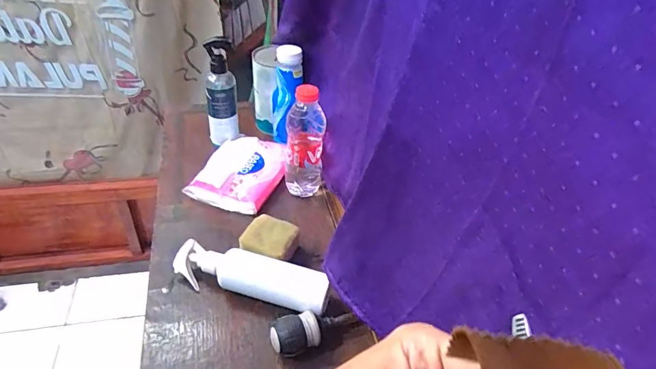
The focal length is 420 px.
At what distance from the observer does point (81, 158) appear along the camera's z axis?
1.433m

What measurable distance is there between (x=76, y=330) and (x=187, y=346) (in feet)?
4.361

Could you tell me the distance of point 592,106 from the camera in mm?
176

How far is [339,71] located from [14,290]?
5.602 ft

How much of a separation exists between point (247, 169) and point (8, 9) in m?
1.018

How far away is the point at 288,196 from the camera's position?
26.37 inches

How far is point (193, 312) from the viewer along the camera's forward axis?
0.496 meters

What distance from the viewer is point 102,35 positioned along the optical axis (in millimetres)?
1220

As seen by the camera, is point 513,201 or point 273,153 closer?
point 513,201

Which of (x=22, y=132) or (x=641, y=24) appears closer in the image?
(x=641, y=24)

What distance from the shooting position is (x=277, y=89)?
2.257ft

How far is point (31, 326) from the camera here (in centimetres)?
148.3

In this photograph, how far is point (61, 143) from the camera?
1400 millimetres

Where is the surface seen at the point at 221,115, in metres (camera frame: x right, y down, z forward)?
(-0.186, -0.119, 0.721)

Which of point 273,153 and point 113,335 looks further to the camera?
point 113,335

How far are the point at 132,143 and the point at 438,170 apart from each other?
1.357 m

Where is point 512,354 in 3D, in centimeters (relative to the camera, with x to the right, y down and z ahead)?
(5.6, 5.2, 12.7)

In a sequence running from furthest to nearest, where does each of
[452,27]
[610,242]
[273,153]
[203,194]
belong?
1. [273,153]
2. [203,194]
3. [452,27]
4. [610,242]

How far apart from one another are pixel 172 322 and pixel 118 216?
4.096 ft

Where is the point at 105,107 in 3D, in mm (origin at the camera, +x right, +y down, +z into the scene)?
(-728, -251, 1358)

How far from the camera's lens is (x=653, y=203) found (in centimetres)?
15.3

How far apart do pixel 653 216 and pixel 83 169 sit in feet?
5.330

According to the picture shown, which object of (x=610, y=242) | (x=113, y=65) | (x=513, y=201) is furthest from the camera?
(x=113, y=65)
